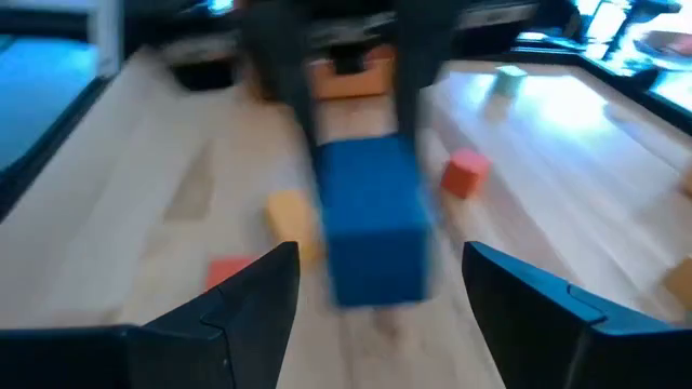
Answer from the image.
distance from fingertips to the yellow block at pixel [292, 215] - 6.1 in
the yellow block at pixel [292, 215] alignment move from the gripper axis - left 2.1 in, down 1.8 in
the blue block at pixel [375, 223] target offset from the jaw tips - left 0.2 in, up 0.7 in, back 0.6 in
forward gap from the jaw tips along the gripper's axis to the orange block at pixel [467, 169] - 7.5 in
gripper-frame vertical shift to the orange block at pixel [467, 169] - down 1.1 in
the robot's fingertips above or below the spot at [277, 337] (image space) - above
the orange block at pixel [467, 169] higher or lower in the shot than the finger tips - higher
